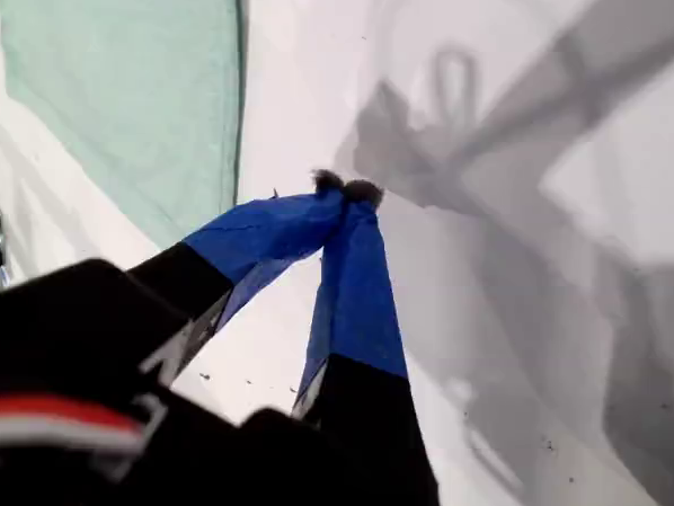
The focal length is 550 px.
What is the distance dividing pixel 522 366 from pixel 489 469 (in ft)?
0.156

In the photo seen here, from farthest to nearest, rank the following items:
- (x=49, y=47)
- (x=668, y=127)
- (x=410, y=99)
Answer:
(x=49, y=47) > (x=410, y=99) > (x=668, y=127)

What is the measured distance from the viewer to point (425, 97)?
161 mm

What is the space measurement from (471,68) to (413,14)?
0.077 ft

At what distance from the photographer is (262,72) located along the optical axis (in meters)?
0.207

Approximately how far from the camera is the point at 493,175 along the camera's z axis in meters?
0.154

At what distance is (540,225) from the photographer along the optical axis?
5.91 inches

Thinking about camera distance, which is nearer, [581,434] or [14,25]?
[581,434]

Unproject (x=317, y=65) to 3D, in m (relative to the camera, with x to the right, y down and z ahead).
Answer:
(-0.007, -0.063, 0.186)

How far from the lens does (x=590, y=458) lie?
6.52 inches

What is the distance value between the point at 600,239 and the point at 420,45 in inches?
2.80

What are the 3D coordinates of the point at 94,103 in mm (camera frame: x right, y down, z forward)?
(-136, -84, 310)

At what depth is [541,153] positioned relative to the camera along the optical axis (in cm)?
14.3

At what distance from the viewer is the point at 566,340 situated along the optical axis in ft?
0.516

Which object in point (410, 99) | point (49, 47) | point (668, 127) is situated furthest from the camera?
point (49, 47)

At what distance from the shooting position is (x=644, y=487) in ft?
0.514

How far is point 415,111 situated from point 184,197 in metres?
0.149

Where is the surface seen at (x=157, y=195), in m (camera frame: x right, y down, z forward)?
(-0.096, -0.031, 0.295)

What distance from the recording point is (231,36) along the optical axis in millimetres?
208

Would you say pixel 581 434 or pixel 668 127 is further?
pixel 581 434

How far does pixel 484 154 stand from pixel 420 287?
53 millimetres

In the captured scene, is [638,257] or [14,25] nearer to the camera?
[638,257]

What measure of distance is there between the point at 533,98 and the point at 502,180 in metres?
0.023
